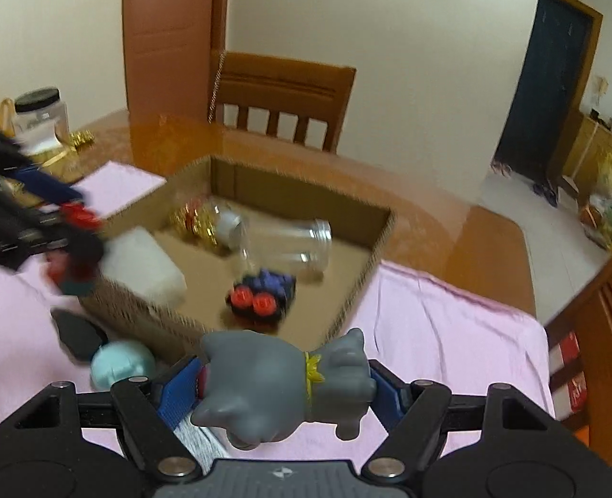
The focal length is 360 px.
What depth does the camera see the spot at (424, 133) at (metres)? 1.959
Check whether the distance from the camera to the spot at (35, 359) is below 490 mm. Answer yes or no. yes
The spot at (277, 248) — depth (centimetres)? 37.1
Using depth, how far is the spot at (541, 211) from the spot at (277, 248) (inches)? 115.1
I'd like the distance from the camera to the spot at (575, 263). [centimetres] 197.8
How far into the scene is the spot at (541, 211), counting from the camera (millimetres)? 2481
